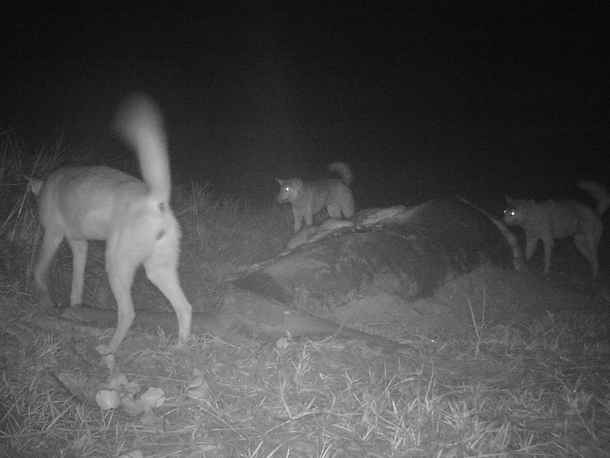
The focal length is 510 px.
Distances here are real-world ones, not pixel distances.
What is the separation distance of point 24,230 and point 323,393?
11.6 feet

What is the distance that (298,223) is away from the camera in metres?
9.73

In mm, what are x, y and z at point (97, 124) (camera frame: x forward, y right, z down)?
(11523, -4640, -2344)

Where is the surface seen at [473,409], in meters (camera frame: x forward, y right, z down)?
(3.00, 0.99, 1.06)

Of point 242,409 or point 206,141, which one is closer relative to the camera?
point 242,409

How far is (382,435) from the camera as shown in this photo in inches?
109

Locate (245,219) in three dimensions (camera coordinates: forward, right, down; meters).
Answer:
(8.17, -0.95, -0.15)

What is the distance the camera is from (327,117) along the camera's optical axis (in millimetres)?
26062

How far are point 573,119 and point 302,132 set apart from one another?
44.3 ft

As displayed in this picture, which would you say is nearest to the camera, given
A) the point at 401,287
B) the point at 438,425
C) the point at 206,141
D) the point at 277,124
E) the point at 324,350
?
the point at 438,425

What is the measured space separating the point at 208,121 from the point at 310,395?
17612 millimetres

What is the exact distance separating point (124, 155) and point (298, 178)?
3239mm

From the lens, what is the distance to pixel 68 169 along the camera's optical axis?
4547mm

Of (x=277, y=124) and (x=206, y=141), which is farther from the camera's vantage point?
(x=277, y=124)

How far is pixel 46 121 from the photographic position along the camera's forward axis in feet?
34.6

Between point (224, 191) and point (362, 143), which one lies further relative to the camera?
point (362, 143)

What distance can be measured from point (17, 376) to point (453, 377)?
2.84m

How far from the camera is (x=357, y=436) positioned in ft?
9.13

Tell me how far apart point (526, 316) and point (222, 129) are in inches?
619

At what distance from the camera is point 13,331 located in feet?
12.0

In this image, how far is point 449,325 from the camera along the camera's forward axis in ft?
15.5

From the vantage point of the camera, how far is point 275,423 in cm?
289

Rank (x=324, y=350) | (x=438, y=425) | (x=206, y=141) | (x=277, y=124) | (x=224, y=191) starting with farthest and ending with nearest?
(x=277, y=124), (x=206, y=141), (x=224, y=191), (x=324, y=350), (x=438, y=425)
